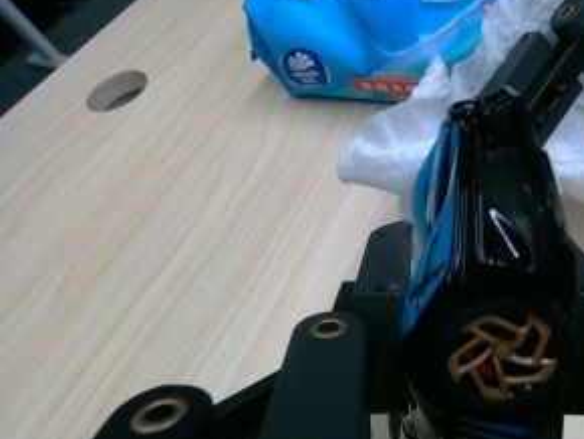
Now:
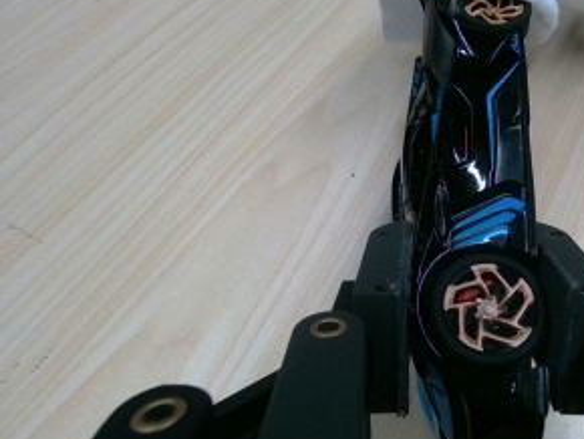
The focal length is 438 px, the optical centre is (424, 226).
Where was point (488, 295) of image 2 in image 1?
moved
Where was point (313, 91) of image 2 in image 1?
hidden
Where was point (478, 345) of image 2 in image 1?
moved
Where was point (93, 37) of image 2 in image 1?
[55, 344]
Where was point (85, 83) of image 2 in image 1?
[48, 411]
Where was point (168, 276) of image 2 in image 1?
out of view
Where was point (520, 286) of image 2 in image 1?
moved
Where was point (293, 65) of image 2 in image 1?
[253, 362]
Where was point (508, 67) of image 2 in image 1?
moved
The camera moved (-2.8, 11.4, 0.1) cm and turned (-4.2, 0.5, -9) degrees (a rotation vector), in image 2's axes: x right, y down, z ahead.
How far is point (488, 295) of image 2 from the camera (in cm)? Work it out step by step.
Match in image 1: it moved, so can't triangulate
Estimated depth ≈ 7.2 cm
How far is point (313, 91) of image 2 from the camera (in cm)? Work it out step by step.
Match in image 1: hidden, so can't triangulate
Estimated depth ≈ 20.0 cm
